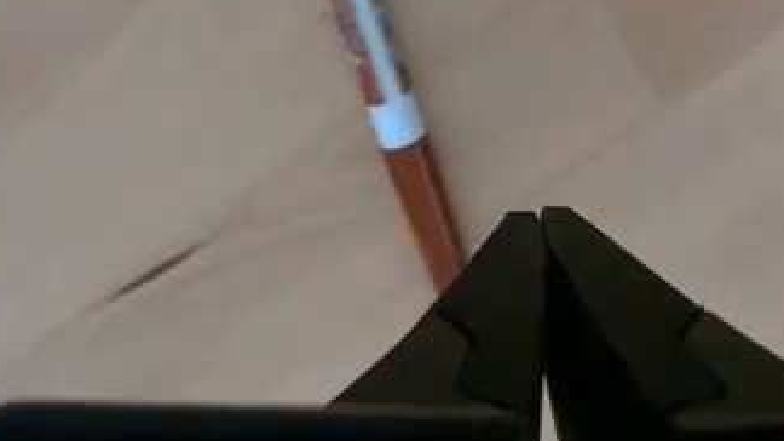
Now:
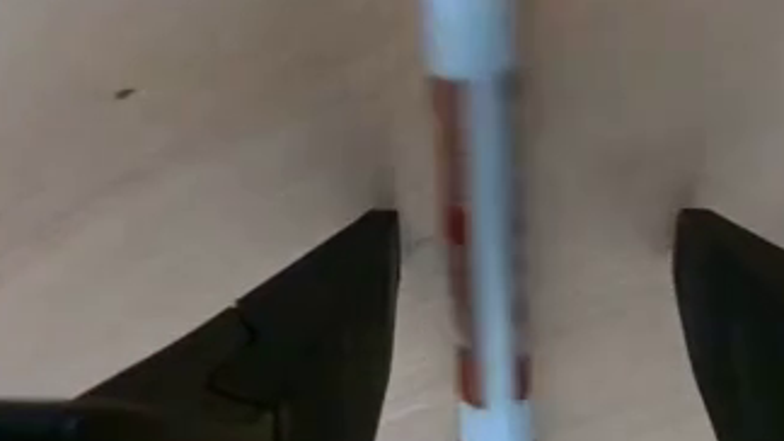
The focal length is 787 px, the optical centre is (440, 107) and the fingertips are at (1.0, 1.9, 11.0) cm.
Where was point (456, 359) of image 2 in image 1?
[358, 76]
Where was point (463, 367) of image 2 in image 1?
[363, 78]
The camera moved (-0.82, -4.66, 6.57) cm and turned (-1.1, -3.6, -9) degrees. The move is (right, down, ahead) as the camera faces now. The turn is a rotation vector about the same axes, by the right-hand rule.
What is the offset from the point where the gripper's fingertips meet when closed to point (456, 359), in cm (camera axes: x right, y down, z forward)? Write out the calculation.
Match in image 1: (358, 76)
Lens distortion: small
With the camera's turn undone = (358, 76) rotated by (1.1, 3.6, 9) degrees = (414, 53)
Shift in y = 53 − 359 = -306 px
Pixels from centre = 53 − 107 = -54 px
Depth = (focal length × move down − pixels from centre × move ahead) ÷ shift = (787 × (-4.66) − (-54) × 6.57) ÷ (-306) = (-3667.42 − (-354.78)) ÷ (-306) = -3312.64 ÷ (-306) = 10.8 cm
Right of the camera = (x − centre x) × depth ÷ focal length = (456 − 440) × 10.8 ÷ 787 = 0.2 cm
Down from the camera = (y − centre y) × depth ÷ focal length = (359 − 107) × 10.8 ÷ 787 = 3.5 cm
From the fingertips = (right, down, depth) − fingertips = (0.2, 3.5, 10.8) − (1.0, 1.9, 11.0) = (-0.8, 1.6, -0.2) cm
Between the fingers? maybe
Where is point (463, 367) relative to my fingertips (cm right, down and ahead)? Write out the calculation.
Match in image 1: (363, 78)
Lens distortion: small
With the camera's turn undone = (363, 78) rotated by (1.1, 3.6, 9) degrees = (419, 55)
Shift in y = 55 − 367 = -312 px
Pixels from centre = 55 − 107 = -52 px
Depth = (focal length × move down − pixels from centre × move ahead) ÷ shift = (787 × (-4.66) − (-52) × 6.57) ÷ (-312) = (-3667.42 − (-341.64)) ÷ (-312) = -3325.78 ÷ (-312) = 10.7 cm
Right of the camera = (x − centre x) × depth ÷ focal length = (463 − 440) × 10.7 ÷ 787 = 0.3 cm
Down from the camera = (y − centre y) × depth ÷ focal length = (367 − 107) × 10.7 ÷ 787 = 3.5 cm
From the fingertips = (right, down, depth) − fingertips = (0.3, 3.5, 10.7) − (1.0, 1.9, 11.0) = (-0.7, 1.6, -0.3) cm
Between the fingers? maybe
